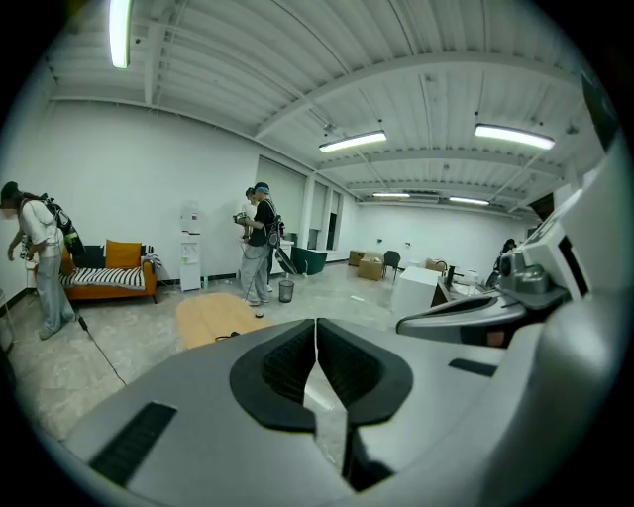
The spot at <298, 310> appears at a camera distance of 1.91 m.
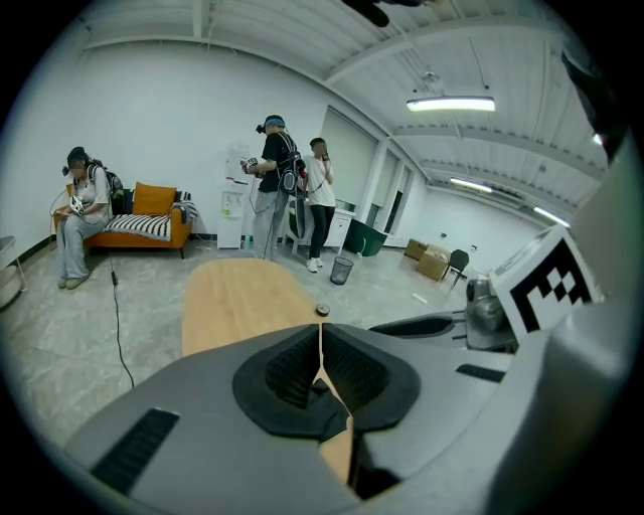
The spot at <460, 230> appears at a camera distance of 3.84 m.
